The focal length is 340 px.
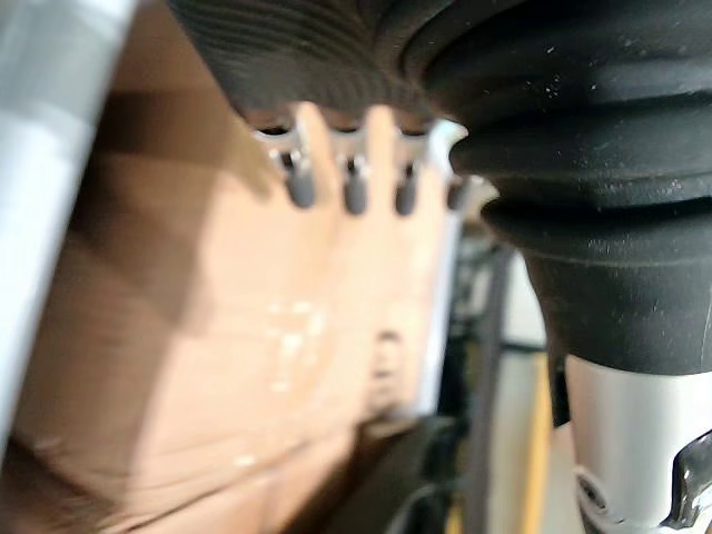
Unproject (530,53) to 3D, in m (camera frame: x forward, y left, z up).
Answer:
(0.047, -0.023, 0.032)

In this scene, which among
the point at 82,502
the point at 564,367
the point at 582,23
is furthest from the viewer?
the point at 82,502

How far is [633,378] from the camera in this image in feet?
0.18

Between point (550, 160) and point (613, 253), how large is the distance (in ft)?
0.05

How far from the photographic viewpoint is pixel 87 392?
9.5 cm

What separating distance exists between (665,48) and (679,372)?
0.05 meters

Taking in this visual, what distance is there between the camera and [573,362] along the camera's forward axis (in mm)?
64

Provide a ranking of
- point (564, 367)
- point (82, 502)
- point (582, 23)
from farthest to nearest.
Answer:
point (82, 502)
point (564, 367)
point (582, 23)

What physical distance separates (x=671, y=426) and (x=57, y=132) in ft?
0.51

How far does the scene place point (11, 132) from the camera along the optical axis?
0.08 meters

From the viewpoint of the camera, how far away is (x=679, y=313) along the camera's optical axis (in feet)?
0.17

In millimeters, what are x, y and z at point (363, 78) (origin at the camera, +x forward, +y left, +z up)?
(87, 0, 52)

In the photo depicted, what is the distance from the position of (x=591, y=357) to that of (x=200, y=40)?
10.2 cm

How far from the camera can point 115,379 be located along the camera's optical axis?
0.10 m

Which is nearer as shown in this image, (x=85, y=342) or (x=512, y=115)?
(x=512, y=115)

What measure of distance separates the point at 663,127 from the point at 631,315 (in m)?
0.03

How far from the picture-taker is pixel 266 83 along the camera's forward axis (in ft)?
0.29

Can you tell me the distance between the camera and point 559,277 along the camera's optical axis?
0.192 feet

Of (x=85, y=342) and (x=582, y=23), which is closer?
(x=582, y=23)

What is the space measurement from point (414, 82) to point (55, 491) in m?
0.14

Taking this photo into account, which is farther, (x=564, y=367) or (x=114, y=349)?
(x=114, y=349)

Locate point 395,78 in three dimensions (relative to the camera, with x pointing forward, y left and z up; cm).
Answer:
(7.5, -0.7, 4.5)

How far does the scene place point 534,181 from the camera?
0.185 feet
